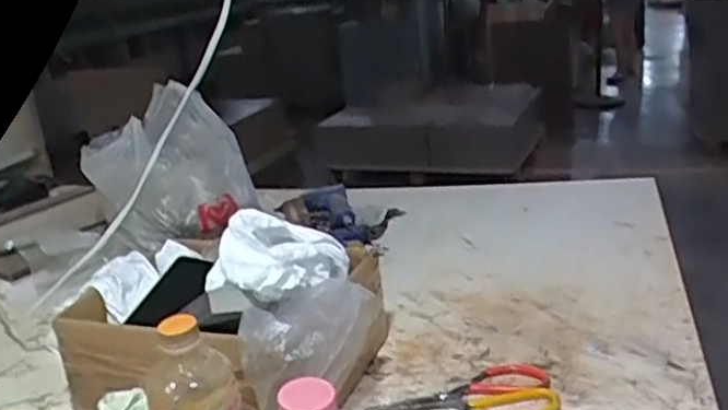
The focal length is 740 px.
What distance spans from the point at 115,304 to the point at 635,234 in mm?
780

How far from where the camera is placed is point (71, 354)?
83.6 cm

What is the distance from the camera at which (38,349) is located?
41.03 inches

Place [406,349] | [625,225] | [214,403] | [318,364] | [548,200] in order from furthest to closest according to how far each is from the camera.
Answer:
[548,200] > [625,225] > [406,349] > [318,364] > [214,403]

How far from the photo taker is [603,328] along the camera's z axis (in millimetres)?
908

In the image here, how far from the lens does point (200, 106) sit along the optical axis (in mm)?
1183

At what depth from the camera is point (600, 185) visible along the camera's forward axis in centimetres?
128.4

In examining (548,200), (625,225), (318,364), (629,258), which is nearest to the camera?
(318,364)

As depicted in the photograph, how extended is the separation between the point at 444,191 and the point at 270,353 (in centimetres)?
70.3

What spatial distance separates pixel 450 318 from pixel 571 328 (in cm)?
15.7

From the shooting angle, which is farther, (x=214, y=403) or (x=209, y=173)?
(x=209, y=173)

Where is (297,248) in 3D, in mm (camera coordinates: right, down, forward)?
(-77, 51, 864)

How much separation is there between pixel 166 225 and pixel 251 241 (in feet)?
1.090

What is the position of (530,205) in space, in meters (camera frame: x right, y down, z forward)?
(0.300, 0.000, 1.327)

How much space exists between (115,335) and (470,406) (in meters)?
0.388

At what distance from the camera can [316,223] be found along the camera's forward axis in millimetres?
1329

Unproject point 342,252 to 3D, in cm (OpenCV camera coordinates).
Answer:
(-2.5, 5.6, 88.7)

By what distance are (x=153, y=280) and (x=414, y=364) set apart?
1.165ft

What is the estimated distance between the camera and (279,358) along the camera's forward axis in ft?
2.314

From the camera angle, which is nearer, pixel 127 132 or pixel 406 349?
pixel 406 349

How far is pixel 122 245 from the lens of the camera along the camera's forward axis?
3.920 feet

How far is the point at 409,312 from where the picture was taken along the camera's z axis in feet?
3.345

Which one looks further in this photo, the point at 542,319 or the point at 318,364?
the point at 542,319
